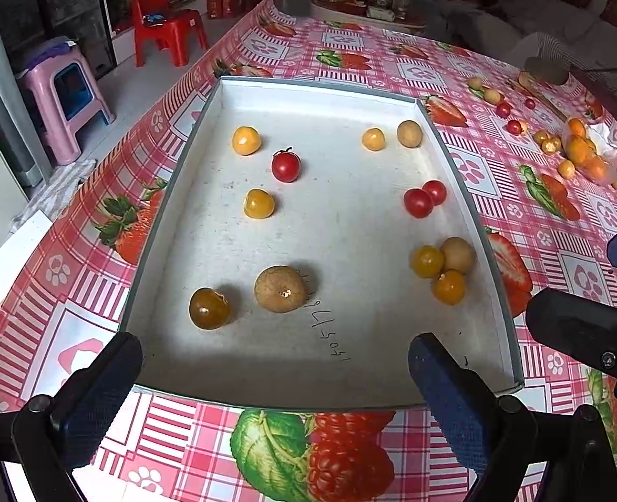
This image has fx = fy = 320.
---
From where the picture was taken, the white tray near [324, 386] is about 16.0 cm away.
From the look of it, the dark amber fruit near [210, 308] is 15.9 cm from the camera.
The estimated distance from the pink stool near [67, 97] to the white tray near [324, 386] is 150.7 cm.
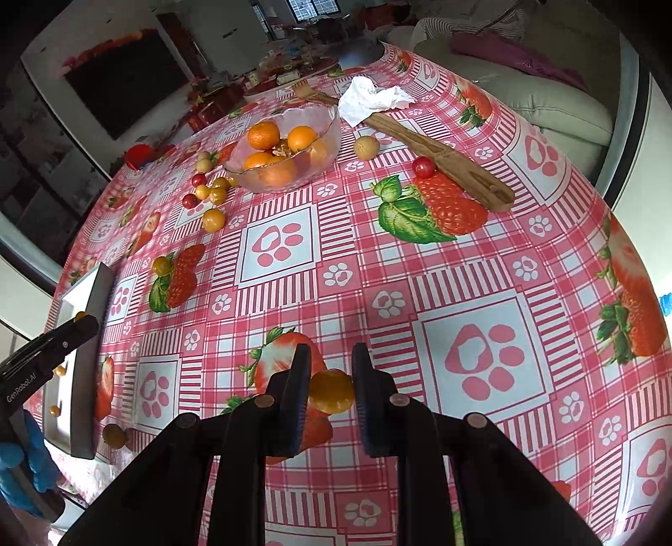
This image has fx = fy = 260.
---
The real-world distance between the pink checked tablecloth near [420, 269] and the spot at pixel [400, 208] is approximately 5.7 cm.
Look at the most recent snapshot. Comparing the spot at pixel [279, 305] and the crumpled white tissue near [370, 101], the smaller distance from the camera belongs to the spot at pixel [279, 305].
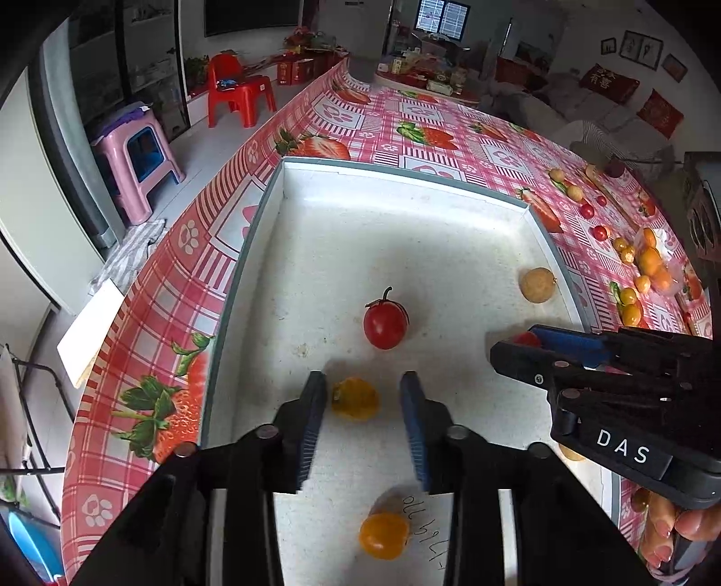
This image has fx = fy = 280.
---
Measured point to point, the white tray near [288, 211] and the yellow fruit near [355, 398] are 14.3 cm apart.
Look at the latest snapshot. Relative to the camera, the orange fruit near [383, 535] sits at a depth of 8.1 cm.
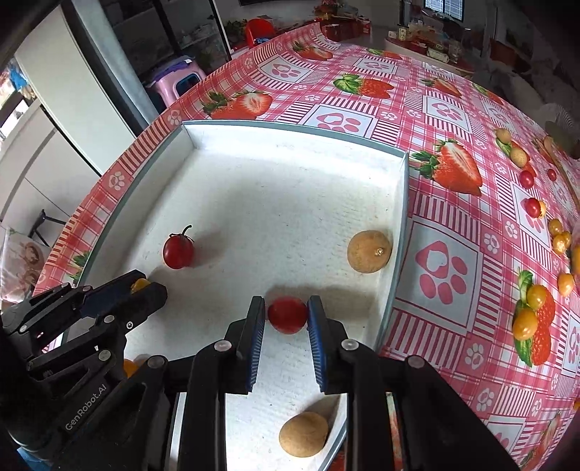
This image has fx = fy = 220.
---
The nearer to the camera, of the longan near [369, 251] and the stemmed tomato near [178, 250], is the longan.
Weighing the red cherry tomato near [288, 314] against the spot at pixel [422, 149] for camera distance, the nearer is the red cherry tomato near [288, 314].
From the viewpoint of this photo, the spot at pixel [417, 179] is 16.2 cm away.
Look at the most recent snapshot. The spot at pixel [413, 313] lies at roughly 12.0 cm from the camera.
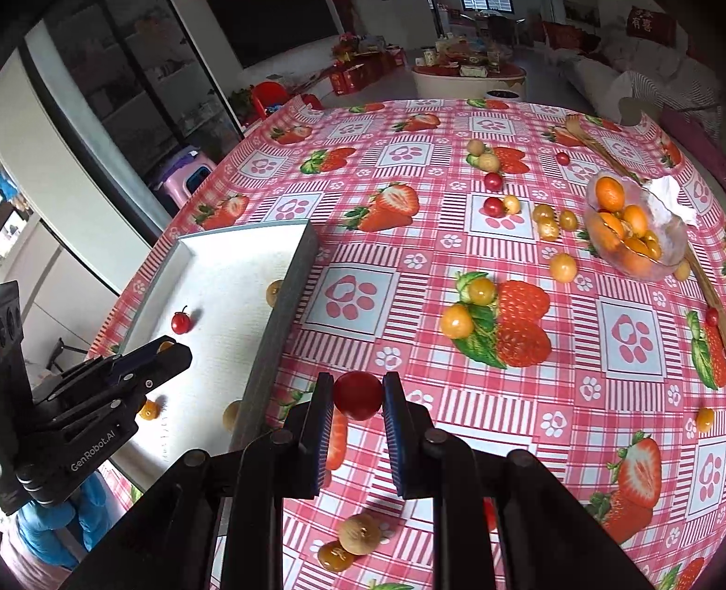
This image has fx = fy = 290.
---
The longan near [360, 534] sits 12.1 cm from the camera.
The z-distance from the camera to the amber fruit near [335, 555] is 11.8 cm.
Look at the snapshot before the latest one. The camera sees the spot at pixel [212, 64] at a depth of 129.4 cm.
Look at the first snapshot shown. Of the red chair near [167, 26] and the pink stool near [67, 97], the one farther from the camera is the red chair.
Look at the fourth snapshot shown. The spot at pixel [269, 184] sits 17.1 cm from the camera.
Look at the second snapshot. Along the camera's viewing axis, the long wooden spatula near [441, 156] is 19.2 cm out.
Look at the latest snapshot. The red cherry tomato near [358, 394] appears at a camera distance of 10.5 cm.
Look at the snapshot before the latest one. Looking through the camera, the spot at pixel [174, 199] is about 18.2 cm away.
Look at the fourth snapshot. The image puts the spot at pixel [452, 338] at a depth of 10.7 cm.
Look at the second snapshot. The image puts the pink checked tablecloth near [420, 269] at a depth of 15.9 cm.
